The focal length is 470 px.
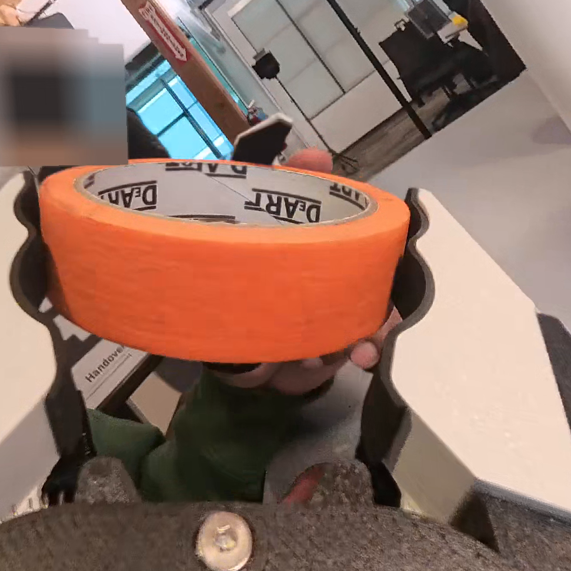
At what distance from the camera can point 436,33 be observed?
12.729 feet

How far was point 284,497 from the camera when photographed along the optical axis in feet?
0.977

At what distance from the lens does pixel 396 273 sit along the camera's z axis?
114 millimetres

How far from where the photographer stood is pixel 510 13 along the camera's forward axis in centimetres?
38.1

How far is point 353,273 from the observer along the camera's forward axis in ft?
0.332

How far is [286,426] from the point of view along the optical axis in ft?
1.138

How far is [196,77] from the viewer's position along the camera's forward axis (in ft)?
9.515

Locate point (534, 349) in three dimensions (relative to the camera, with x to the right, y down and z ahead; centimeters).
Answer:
(4.0, 0.9, 8.7)

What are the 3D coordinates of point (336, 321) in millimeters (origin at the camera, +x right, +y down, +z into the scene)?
(10, 6, 104)

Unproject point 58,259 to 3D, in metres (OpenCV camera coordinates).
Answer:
(-0.050, -0.006, 0.098)

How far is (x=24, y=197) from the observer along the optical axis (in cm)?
10.8

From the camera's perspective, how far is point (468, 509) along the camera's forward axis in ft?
0.227
